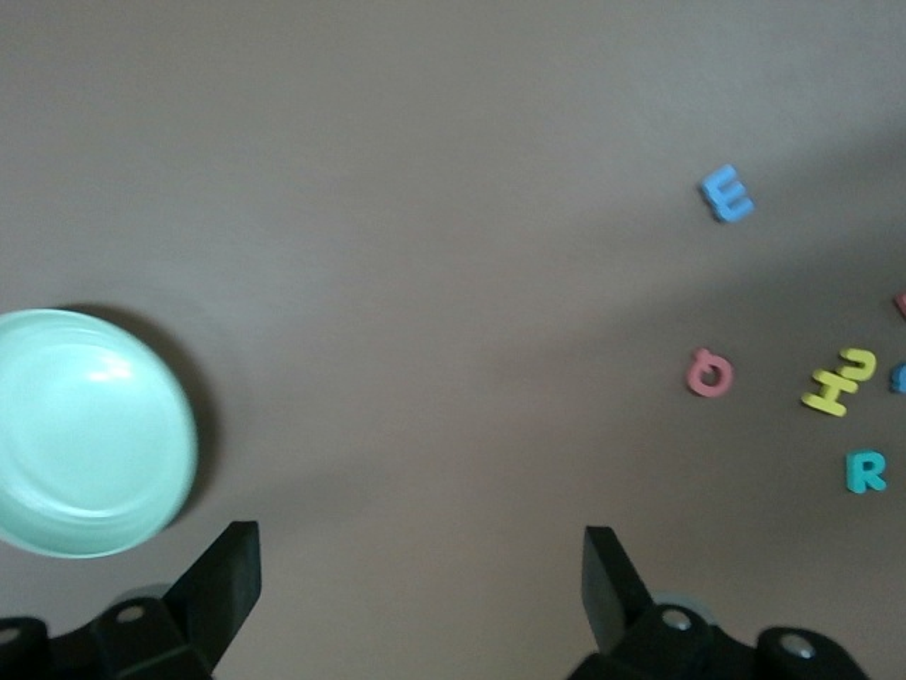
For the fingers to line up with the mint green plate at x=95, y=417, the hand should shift 11.0 in to the left.
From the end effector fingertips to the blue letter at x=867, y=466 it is 17.6 in.
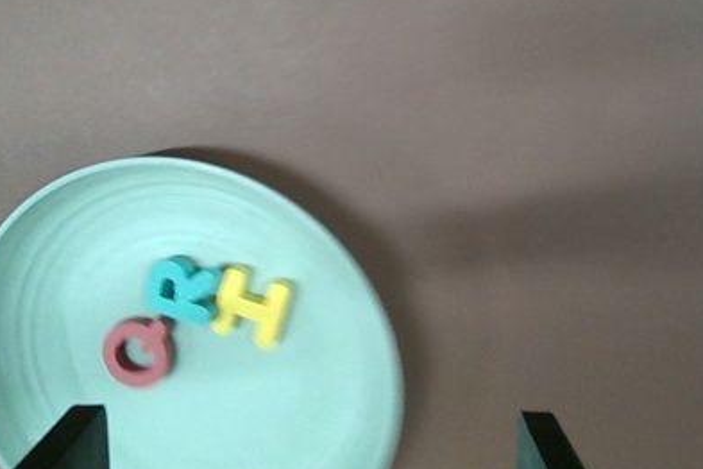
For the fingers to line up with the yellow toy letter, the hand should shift 1.7 in to the left.
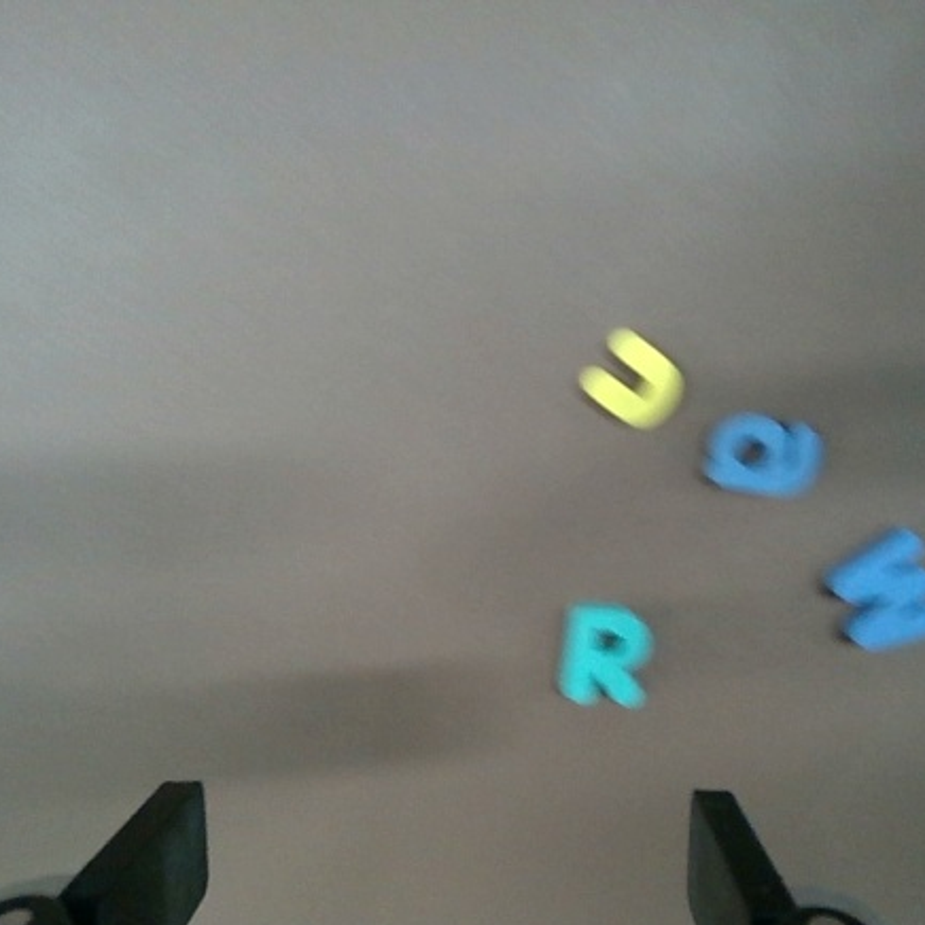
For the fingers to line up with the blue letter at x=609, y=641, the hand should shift 1.9 in to the right.
